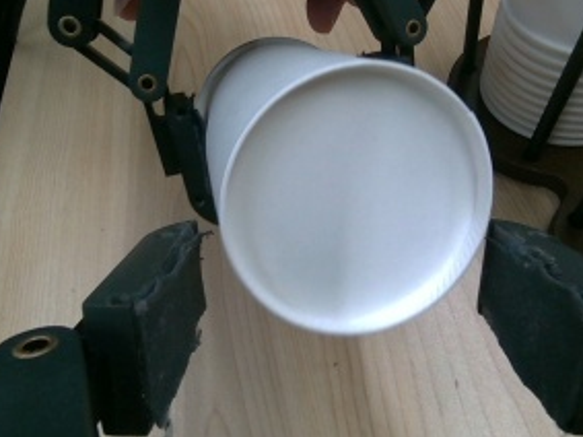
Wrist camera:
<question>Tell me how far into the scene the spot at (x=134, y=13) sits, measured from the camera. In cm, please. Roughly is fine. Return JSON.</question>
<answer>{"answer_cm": 13}</answer>
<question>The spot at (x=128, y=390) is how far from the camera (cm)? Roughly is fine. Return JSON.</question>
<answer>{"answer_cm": 7}</answer>
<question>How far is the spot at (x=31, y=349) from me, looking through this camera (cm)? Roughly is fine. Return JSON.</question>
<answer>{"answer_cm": 7}</answer>
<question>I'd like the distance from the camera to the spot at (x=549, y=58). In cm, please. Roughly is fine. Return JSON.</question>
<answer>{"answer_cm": 17}</answer>
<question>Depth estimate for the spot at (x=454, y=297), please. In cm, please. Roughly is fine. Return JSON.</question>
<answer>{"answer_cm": 18}</answer>
